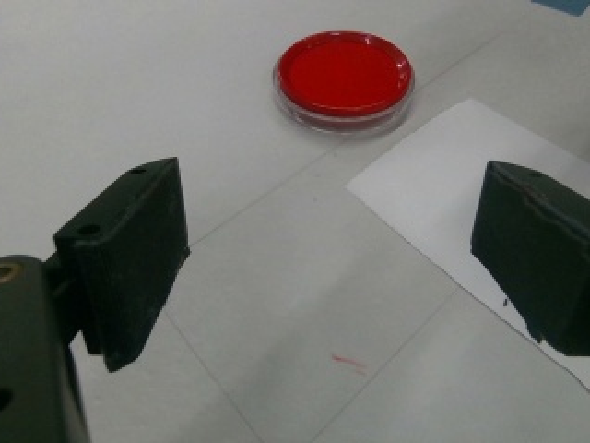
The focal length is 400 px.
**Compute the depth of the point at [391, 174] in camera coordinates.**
The point at [391, 174] sits about 19.9cm away.

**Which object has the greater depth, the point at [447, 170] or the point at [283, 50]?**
The point at [283, 50] lies farther out.

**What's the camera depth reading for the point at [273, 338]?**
The point at [273, 338] sits about 15.4cm away.

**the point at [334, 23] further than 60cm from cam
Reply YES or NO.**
NO

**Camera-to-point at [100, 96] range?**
It's 24.1cm away.

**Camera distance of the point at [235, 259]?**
The depth is 17.4cm.

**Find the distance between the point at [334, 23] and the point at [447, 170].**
14.8cm

